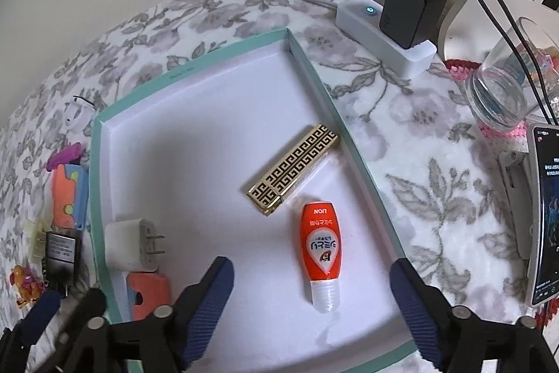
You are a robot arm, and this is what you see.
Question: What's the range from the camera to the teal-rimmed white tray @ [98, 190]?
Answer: Looks like 182 mm.

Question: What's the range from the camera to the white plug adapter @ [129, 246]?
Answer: Looks like 157 mm.

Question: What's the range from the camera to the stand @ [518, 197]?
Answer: Looks like 191 mm.

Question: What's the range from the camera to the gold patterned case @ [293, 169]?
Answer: Looks like 183 mm.

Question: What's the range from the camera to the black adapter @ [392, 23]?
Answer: Looks like 192 mm.

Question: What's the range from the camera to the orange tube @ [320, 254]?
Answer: Looks like 160 mm.

